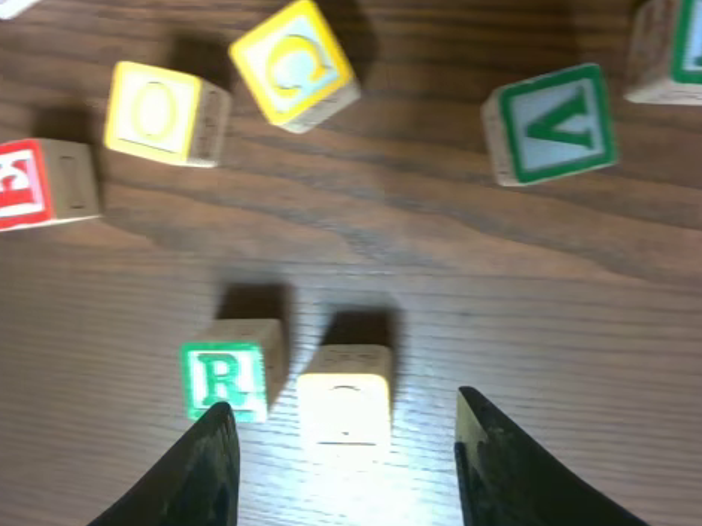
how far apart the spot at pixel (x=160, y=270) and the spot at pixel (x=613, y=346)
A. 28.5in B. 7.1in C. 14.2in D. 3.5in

B

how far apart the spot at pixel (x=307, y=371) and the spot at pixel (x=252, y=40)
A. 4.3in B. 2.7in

A

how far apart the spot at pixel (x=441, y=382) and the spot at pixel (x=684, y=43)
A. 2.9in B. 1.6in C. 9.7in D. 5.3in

D

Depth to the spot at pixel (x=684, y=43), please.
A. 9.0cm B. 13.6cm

B

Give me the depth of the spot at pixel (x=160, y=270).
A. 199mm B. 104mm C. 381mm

A

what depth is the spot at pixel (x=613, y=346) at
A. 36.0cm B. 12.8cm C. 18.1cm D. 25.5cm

C

